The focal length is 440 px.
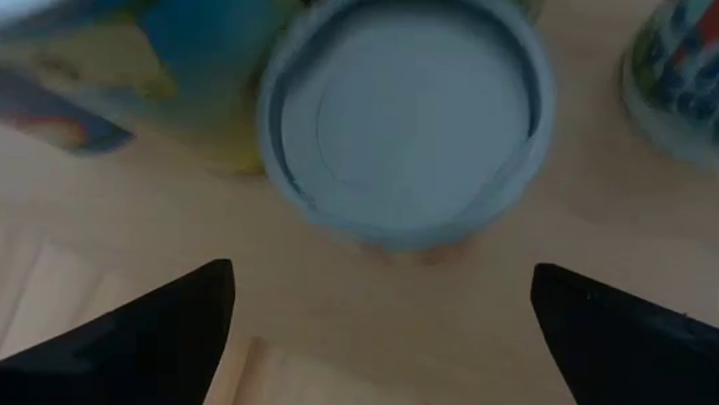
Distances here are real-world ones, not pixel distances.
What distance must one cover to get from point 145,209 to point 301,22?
106 mm

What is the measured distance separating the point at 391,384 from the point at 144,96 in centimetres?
11.1

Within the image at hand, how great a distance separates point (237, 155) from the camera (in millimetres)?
132

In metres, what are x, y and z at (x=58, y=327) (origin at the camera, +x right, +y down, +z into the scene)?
(-0.149, 0.062, 0.210)

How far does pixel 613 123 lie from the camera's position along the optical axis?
147mm

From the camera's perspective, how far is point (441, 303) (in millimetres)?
144

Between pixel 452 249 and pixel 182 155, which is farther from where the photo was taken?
pixel 182 155

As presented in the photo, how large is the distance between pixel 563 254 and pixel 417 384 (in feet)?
0.207

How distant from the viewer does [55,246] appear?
17.2 cm

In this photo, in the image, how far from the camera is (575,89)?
15.1 cm

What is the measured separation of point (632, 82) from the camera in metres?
0.142

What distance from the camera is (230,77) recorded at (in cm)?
9.9

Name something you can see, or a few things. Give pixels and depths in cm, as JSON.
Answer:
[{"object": "silver-topped can", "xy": [406, 115], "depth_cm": 10.2}]

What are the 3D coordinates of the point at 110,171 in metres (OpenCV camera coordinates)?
(-0.101, -0.013, 0.174)

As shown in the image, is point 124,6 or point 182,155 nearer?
point 124,6

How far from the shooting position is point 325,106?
0.103 m

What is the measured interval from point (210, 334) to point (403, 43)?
79 mm

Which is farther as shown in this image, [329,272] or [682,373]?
[329,272]
